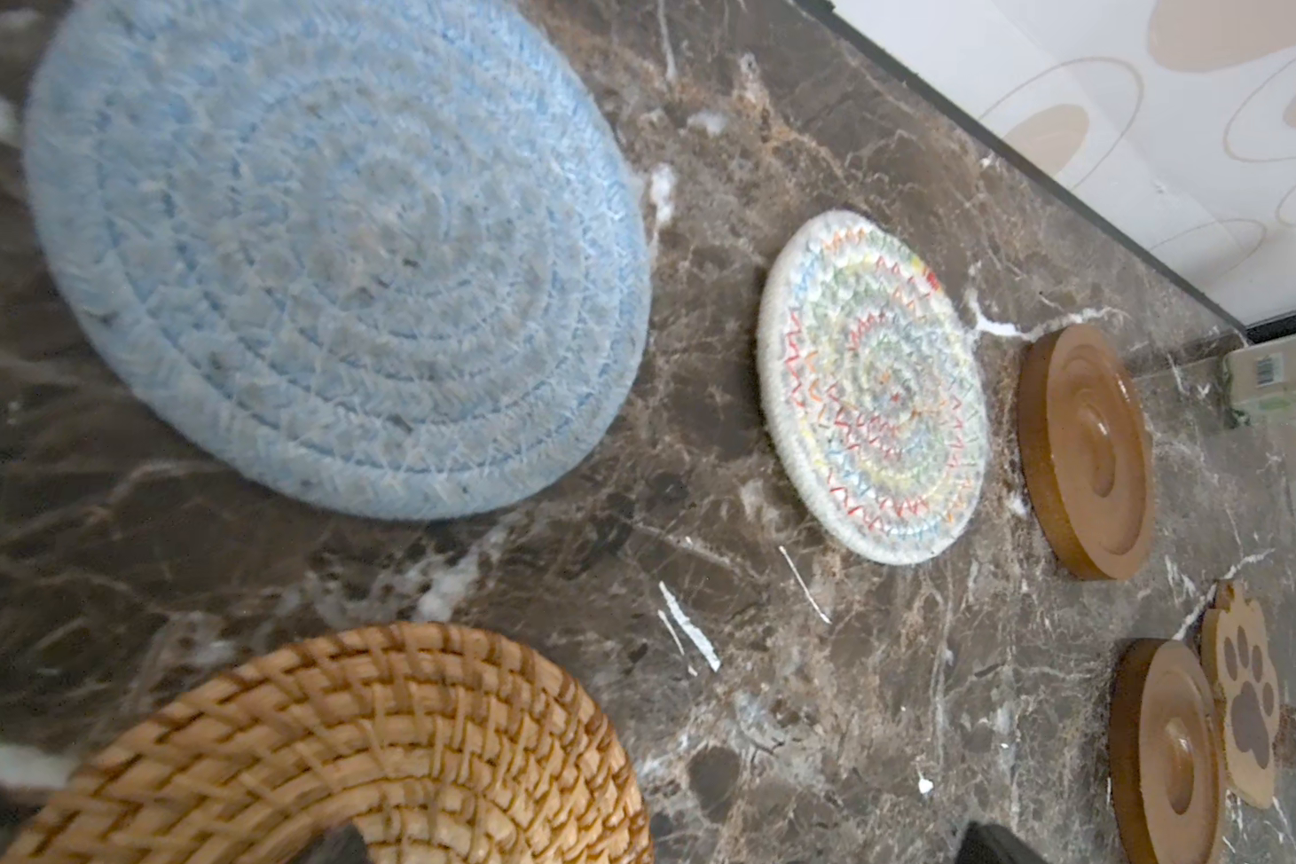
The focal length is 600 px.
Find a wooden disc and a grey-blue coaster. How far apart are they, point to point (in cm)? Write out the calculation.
Wooden disc: at (1083, 435), depth: about 26.7 cm
Grey-blue coaster: at (332, 191), depth: about 10.6 cm
Gap in the image plane: about 24.7 cm
Depth gap = 26.7 - 10.6 = 16.1 cm
Distance = sqrt(gap in the image plane^2 + depth gap^2) = sqrt(24.7^2 + 16.1^2) = 29.5 cm
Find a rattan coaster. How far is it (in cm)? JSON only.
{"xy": [427, 734], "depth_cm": 10.6}
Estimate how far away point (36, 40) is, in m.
0.092
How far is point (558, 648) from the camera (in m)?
0.127
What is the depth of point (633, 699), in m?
0.136
